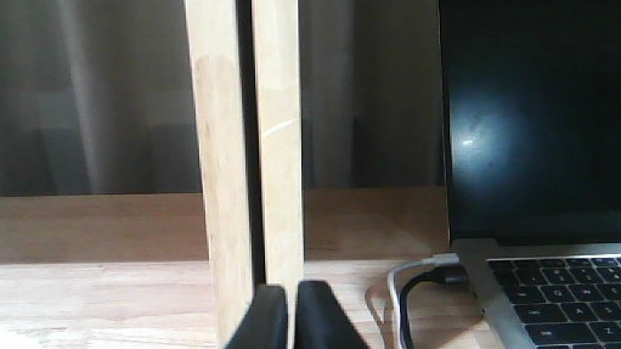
What is the Euclidean distance from the gripper fingertips to the laptop? A rough figure will do. Don't use digits.
Forty-three centimetres.
